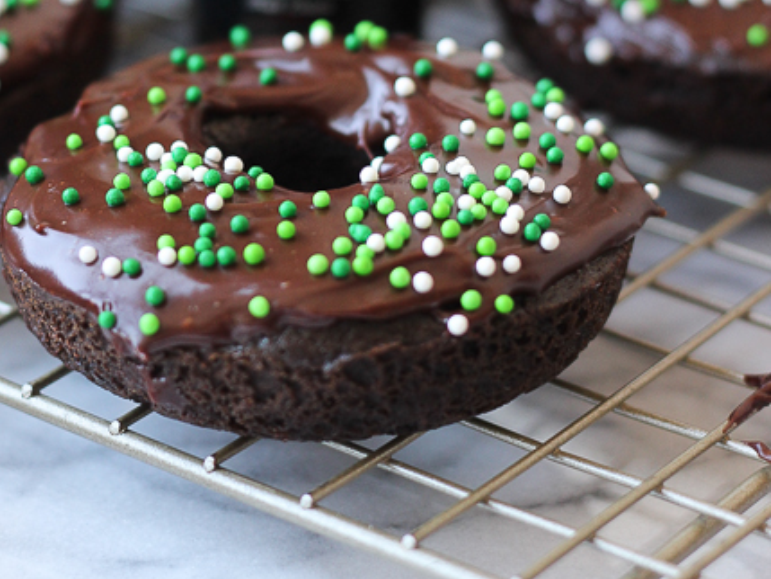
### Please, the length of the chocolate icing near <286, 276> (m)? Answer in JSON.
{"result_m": 0.078}

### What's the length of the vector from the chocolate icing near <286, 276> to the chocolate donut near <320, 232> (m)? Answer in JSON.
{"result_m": 0.009}

